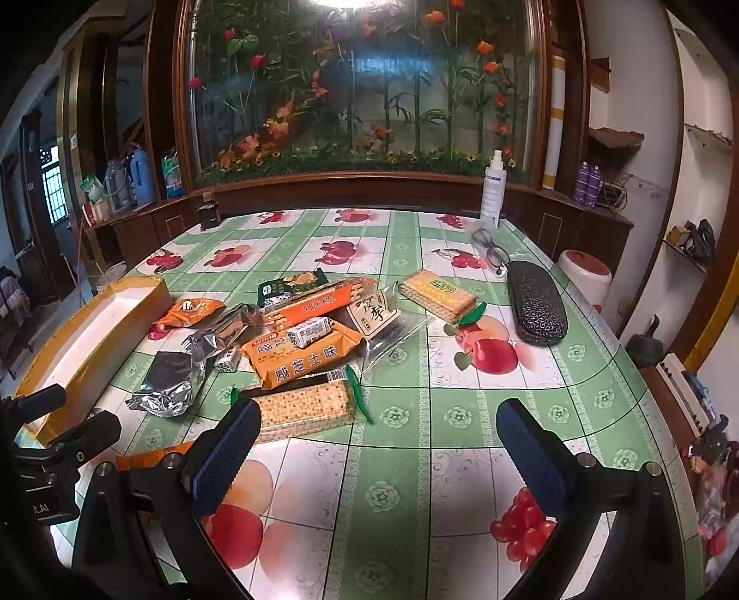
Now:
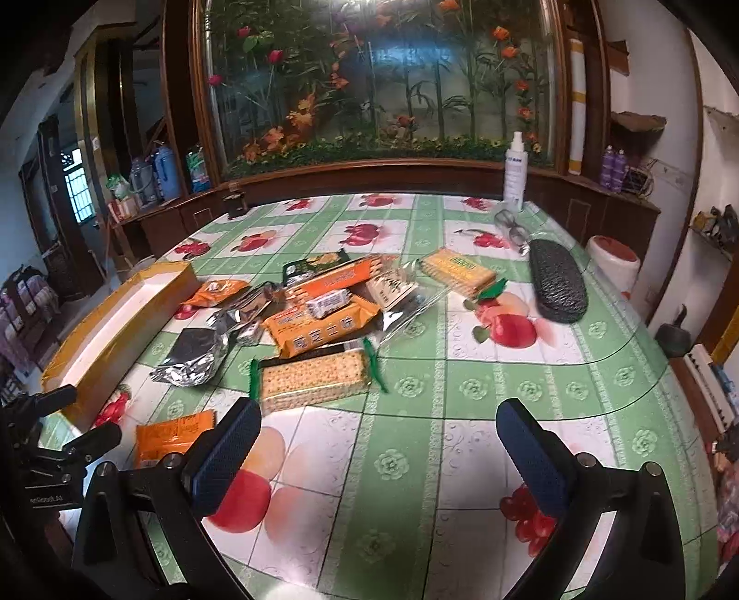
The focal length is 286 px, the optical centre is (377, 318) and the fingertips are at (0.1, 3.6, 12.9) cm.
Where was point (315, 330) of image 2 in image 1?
[297, 360]
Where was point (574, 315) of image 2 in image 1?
[554, 339]
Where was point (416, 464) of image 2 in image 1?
[407, 495]
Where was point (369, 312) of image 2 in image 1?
[352, 340]
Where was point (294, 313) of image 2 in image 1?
[273, 339]
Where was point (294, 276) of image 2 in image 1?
[271, 297]
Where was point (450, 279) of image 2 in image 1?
[430, 304]
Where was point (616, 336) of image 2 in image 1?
[595, 359]
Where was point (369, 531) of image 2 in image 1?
[366, 563]
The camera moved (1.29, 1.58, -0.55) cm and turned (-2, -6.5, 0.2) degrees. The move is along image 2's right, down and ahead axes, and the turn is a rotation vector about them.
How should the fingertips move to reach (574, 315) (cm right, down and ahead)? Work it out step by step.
Same point in image 1: (554, 339)
Lens distortion: too large to triangulate
Depth ≈ 24.0 cm
Right of the camera ≈ 20.2 cm
Down from the camera ≈ -0.3 cm
From the fingertips = (right, down, depth) − fingertips = (20.2, -0.3, 24.0) − (0.1, 3.6, 12.9) = (20.1, -3.9, 11.1) cm
If I closed now, would that point be between the fingertips? no
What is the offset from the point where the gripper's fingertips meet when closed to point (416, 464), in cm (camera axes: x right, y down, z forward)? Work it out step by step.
Same point in image 1: (407, 495)
Lens distortion: significant, but it mostly cancels in the depth
With the camera's turn undone = (407, 495) rotated by (2, 6.5, -0.2) degrees = (440, 484)
Parallax in x = 440 − 416 = 24 px
Pixels from centre = 440 − 377 = 63 px
Depth = (focal length × move right − pixels from centre × move ahead) ÷ parallax = (286 × 1.29 − 63 × (-0.55)) ÷ 24 = (368.94 − (-34.65)) ÷ 24 = 403.59 ÷ 24 = 16.8 cm
Right of the camera ≈ 2.6 cm
Down from the camera ≈ 9.6 cm
From the fingertips = (right, down, depth) − fingertips = (2.6, 9.6, 16.8) − (0.1, 3.6, 12.9) = (2.5, 6.0, 3.9) cm
If I closed now, would that point be between the fingertips? no
